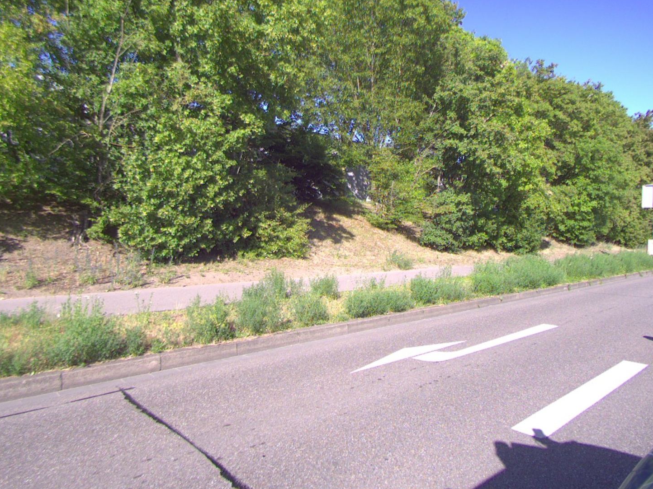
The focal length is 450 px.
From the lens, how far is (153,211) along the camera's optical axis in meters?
9.73

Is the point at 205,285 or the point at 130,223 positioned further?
the point at 130,223

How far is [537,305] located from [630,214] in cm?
3072

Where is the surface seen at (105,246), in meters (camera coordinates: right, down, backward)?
(-5.15, 0.05, -10.18)

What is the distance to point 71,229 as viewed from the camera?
9.82 metres

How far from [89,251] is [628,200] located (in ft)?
114

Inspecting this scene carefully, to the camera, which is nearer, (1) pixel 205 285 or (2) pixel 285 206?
(1) pixel 205 285

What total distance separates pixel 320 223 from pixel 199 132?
7.68 meters

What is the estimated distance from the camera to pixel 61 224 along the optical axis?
34.1 feet

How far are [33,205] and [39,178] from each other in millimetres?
1670

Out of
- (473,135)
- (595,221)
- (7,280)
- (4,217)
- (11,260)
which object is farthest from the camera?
(595,221)

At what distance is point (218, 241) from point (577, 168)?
82.9 ft

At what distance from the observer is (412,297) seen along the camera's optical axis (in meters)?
8.95

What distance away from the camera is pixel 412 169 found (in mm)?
22012

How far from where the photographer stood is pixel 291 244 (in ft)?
42.6

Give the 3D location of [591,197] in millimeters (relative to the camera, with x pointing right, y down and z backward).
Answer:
(15987, -2761, -27988)

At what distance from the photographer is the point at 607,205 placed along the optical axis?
92.3 ft

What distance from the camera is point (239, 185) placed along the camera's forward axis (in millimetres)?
11125

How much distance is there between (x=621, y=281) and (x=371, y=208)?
984cm

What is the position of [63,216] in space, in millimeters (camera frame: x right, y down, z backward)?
(-6497, -673, -10753)

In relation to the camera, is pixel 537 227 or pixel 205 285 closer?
pixel 205 285

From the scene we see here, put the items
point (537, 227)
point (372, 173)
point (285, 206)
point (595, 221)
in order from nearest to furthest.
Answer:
1. point (285, 206)
2. point (372, 173)
3. point (537, 227)
4. point (595, 221)

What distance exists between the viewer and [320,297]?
726 centimetres
